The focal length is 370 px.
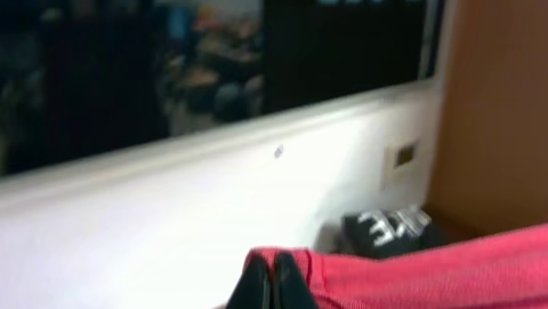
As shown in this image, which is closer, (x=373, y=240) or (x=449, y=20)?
(x=373, y=240)

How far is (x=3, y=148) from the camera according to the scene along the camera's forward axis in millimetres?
542

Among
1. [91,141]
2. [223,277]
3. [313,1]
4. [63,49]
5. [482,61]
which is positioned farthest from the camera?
[482,61]

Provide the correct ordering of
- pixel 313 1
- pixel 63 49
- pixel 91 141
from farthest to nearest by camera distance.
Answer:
pixel 313 1 > pixel 91 141 > pixel 63 49

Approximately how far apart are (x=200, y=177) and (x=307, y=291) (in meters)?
0.626

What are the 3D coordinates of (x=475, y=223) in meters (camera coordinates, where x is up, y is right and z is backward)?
(-0.200, 0.585, -1.075)

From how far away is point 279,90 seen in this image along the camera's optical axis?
780mm

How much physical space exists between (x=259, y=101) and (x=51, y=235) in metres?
0.434

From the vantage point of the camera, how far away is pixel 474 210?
1.068 m

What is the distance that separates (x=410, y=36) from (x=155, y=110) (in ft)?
2.224

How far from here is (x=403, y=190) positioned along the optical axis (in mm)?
1081

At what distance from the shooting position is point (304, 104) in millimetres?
830

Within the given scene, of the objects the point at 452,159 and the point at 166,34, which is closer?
the point at 166,34

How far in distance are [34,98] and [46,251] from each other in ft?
0.764

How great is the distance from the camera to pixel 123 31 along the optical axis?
576 mm

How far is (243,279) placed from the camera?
0.255 feet

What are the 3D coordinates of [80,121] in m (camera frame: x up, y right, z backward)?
(0.052, -0.309, -0.588)

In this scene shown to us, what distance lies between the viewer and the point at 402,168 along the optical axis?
1.032 metres

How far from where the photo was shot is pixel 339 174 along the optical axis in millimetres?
893

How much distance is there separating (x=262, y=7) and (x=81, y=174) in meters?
0.430

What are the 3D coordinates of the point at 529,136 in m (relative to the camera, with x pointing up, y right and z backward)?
(0.044, 0.622, -0.892)

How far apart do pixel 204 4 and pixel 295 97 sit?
0.279 metres

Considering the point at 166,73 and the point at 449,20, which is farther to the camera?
the point at 449,20
